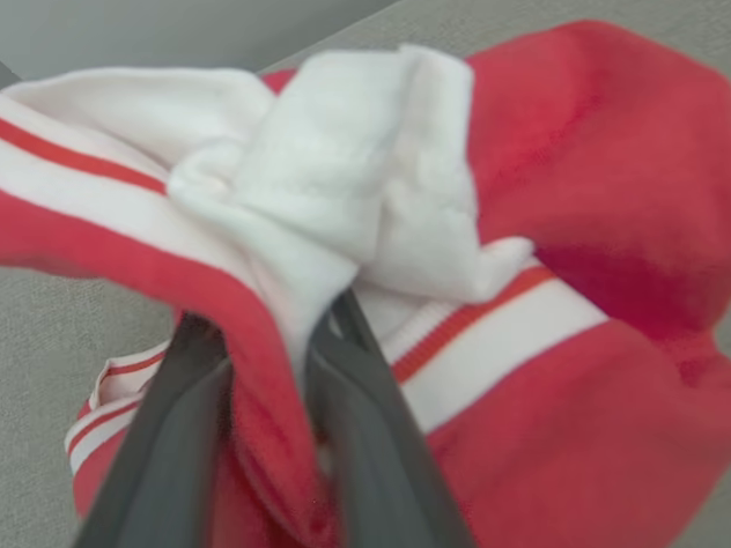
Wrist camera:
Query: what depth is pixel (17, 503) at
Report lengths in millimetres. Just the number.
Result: 252
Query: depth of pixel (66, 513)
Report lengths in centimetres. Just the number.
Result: 24.5
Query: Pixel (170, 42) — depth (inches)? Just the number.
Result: 20.1
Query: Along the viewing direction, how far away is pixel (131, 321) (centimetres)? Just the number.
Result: 26.5
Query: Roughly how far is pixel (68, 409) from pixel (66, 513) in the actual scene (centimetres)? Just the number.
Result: 4.6
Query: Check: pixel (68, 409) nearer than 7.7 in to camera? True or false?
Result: false
